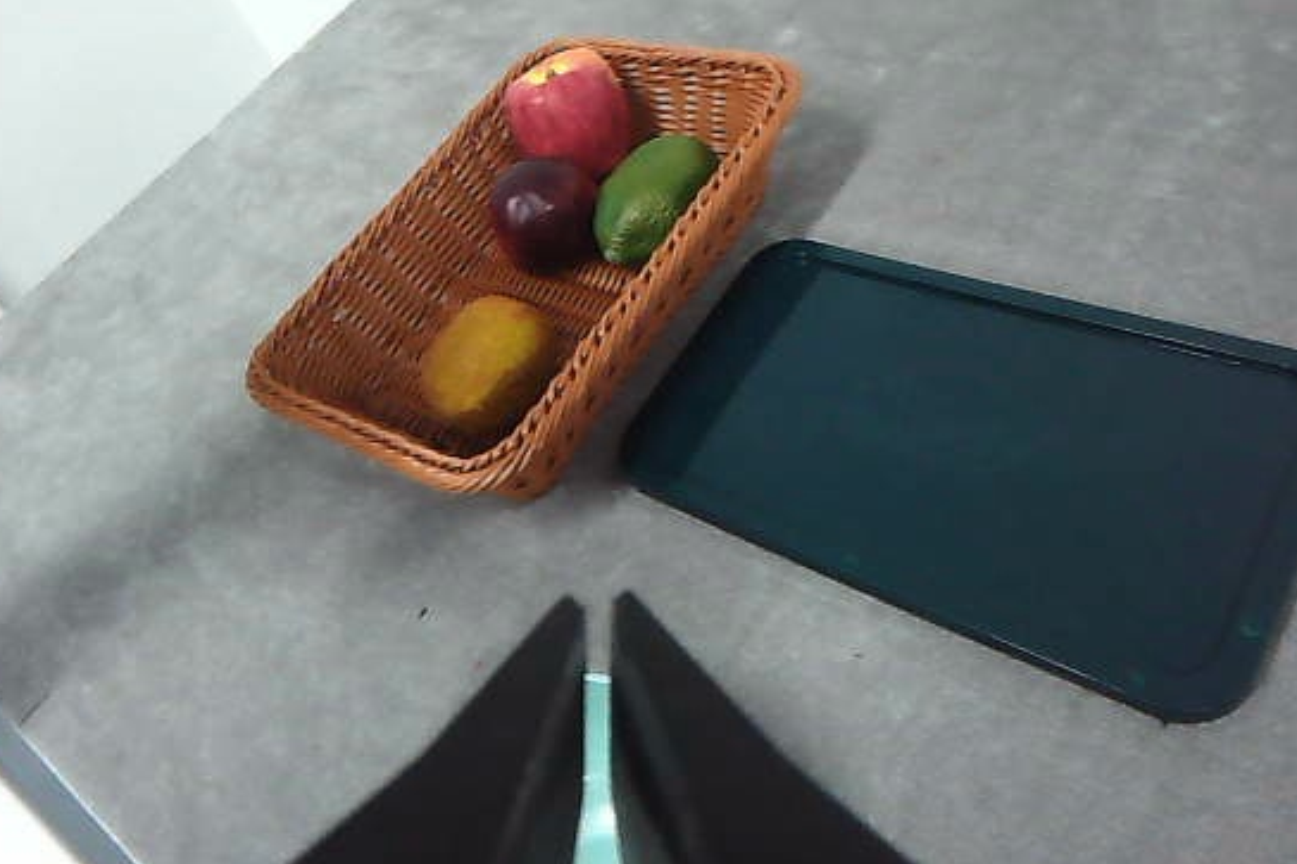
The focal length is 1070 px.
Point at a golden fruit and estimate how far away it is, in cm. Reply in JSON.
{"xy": [484, 360], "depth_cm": 50.4}
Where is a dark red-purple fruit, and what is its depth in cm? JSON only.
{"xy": [543, 210], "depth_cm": 54.8}
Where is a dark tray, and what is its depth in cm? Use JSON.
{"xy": [1003, 472], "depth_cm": 43.3}
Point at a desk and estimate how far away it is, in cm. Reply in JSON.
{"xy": [1050, 20], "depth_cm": 60.1}
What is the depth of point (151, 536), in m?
0.584
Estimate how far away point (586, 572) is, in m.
0.475
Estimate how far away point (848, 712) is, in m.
0.398
